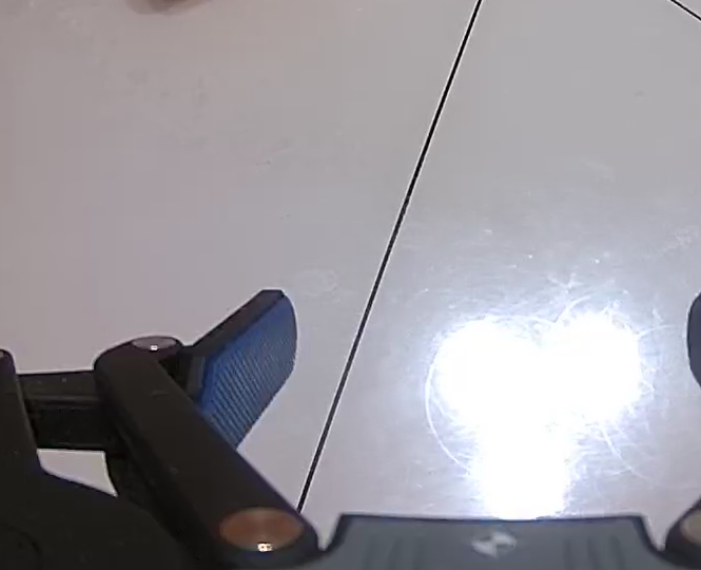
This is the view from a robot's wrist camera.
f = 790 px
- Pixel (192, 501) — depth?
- Depth: 7.3 cm.
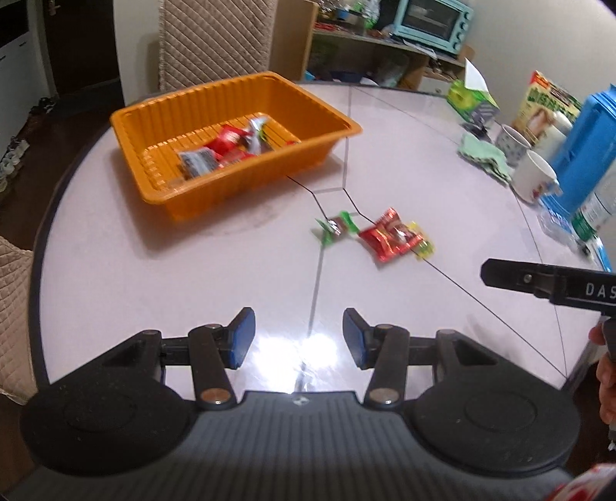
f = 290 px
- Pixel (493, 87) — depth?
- Depth: 100.6 cm.
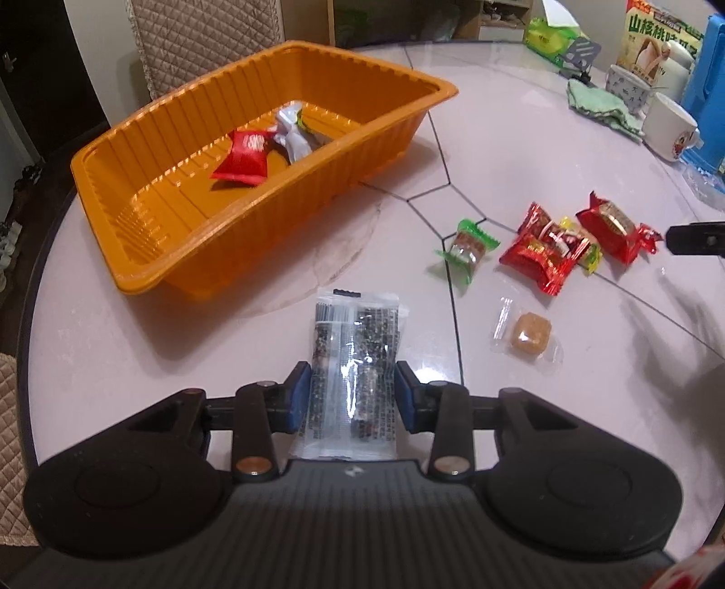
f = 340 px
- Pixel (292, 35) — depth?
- Depth: 96.4 cm.
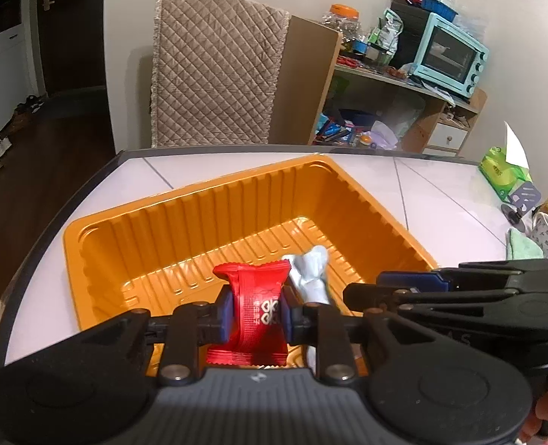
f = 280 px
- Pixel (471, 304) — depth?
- Depth: 9.8 cm.
